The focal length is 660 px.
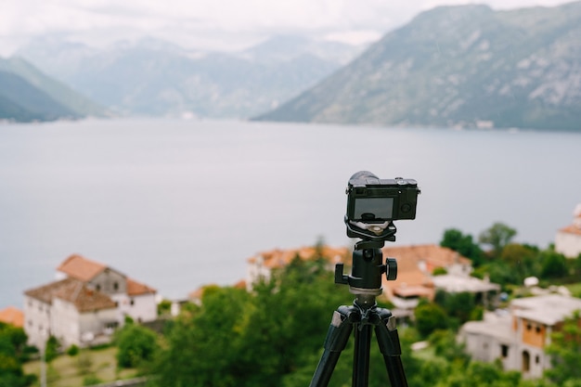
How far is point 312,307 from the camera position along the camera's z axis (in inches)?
402

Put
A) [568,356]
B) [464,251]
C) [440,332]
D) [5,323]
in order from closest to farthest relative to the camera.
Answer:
[568,356] → [440,332] → [5,323] → [464,251]

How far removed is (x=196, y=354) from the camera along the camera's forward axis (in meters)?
9.90

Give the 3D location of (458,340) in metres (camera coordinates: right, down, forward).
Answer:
(3.75, 3.26, 14.64)

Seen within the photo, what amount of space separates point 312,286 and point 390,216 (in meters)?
11.3

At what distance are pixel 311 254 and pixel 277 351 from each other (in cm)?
1393

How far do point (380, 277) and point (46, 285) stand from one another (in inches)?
888

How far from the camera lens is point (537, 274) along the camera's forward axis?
22.5 metres

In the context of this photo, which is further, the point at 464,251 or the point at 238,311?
the point at 464,251

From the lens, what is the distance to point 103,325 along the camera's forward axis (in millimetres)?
20469

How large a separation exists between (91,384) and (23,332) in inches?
248

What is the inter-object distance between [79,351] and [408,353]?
11595 mm

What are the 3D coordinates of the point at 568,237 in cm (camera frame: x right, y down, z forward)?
(1154, 181, 2731)

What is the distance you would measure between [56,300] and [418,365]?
1464cm

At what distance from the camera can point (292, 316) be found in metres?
10.1

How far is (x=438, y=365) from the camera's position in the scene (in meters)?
10.3

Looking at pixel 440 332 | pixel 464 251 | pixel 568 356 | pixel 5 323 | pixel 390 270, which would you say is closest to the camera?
pixel 390 270

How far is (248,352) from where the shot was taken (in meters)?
9.77

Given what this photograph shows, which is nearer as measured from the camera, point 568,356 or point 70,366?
point 568,356

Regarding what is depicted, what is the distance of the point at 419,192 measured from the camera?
124 cm

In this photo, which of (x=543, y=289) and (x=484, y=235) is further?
(x=484, y=235)

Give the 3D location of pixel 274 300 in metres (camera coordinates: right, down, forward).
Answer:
(-0.26, 1.70, 10.48)

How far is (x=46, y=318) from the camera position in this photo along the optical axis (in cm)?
2114
